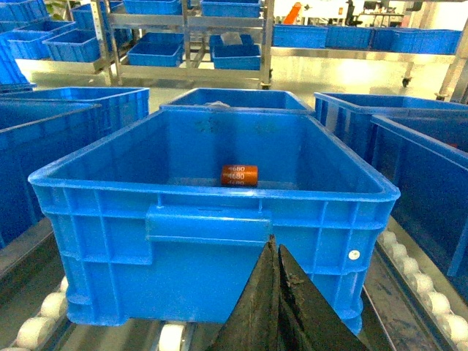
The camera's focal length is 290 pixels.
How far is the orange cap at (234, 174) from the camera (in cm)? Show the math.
Actual span ≈ 7.5 cm
Edge pixels: (221, 174), (257, 176)
Apparent span = √((257 − 221)² + (176 − 174)²) = 36 px
Distance from the camera = focal length × actual span / apparent span = 290 × 7.5 / 36 = 60.4 cm
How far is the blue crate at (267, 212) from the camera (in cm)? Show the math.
Actual span ≈ 29.7 cm
Edge pixels: (50, 218), (391, 209)
Apparent span = √((391 − 50)² + (218 − 209)²) = 341 px
Distance from the camera = focal length × actual span / apparent span = 290 × 29.7 / 341 = 25.3 cm
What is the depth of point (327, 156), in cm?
44.4
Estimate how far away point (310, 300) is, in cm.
7.2
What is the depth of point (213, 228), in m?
0.239
